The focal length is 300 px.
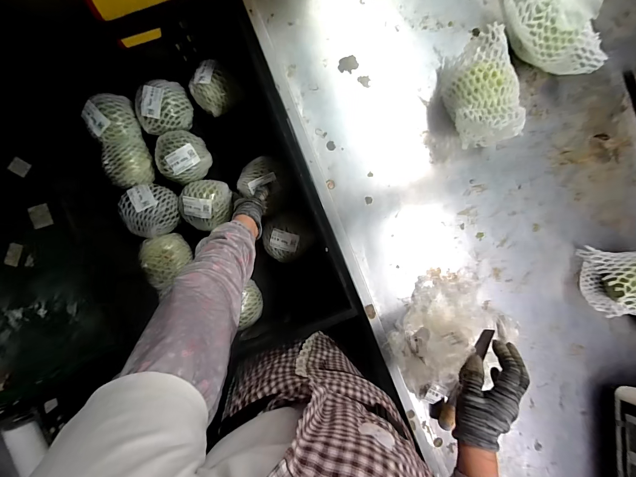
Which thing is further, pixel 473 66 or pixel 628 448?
pixel 628 448

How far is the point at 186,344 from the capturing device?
0.28 meters

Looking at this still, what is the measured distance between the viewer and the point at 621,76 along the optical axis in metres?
0.58

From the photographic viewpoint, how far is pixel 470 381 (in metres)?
0.39

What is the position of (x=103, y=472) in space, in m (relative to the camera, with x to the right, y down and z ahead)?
(-0.112, 0.123, 0.158)

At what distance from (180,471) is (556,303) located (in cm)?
66.1

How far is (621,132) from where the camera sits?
1.899 feet

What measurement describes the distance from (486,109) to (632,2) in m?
0.45

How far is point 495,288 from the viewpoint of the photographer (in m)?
0.55

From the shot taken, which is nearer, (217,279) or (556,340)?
(217,279)

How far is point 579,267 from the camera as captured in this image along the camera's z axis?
566 millimetres

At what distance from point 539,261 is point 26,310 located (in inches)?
69.29

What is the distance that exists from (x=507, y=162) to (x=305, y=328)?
0.48m

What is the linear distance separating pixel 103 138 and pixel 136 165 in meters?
0.08

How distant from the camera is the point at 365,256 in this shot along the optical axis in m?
0.53

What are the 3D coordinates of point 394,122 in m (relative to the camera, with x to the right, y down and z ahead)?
(0.138, -0.209, 0.541)

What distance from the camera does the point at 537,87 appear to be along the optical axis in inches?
22.18

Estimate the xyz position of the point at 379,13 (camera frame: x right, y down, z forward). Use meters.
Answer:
(0.108, -0.395, 0.528)

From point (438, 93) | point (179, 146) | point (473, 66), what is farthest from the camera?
point (179, 146)

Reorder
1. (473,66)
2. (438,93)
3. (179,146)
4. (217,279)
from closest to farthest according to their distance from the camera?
(217,279) → (473,66) → (438,93) → (179,146)

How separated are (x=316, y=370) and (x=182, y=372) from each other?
0.840 feet

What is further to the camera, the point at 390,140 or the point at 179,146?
the point at 179,146

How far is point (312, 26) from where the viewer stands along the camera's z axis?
20.39 inches
